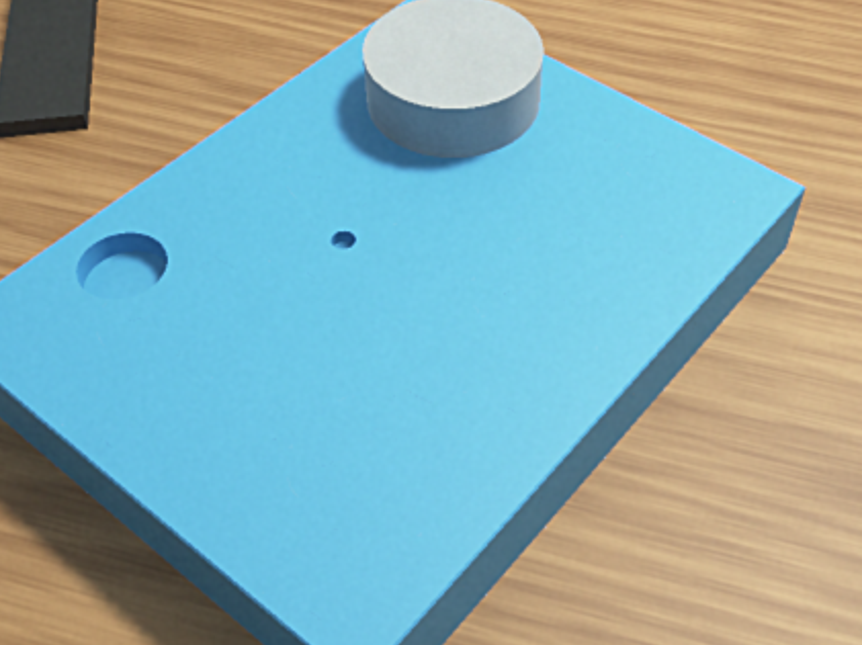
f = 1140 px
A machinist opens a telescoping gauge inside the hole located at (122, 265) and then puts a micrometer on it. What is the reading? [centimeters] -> Roughly 2.2 cm.
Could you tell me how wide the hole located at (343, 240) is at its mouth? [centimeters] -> Roughly 0.6 cm.
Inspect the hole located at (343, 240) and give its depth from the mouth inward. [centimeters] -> Roughly 0.4 cm.
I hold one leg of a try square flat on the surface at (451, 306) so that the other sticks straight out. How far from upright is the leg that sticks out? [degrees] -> Roughly 0 deg.
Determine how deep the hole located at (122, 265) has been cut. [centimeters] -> Roughly 0.7 cm.
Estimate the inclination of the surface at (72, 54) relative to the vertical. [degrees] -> Roughly 90 deg.
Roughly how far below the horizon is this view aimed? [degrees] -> Roughly 51 deg.
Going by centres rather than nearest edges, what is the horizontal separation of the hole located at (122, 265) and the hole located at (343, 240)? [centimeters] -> Roughly 5.4 cm.
